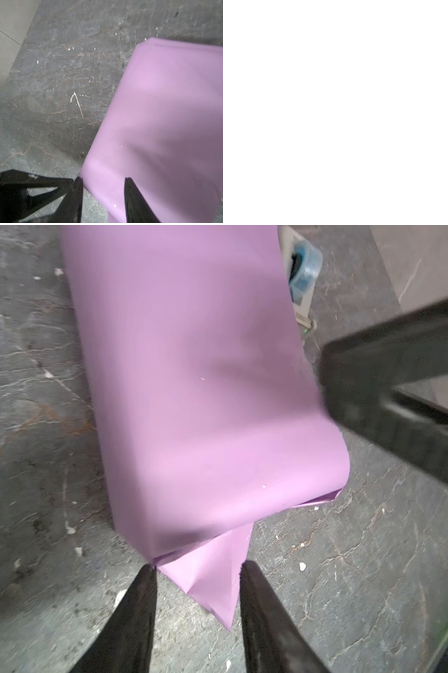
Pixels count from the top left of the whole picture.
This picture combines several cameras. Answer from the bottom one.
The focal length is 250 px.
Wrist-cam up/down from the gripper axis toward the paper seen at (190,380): Up.
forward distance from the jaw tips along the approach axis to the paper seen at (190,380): 6 centimetres.
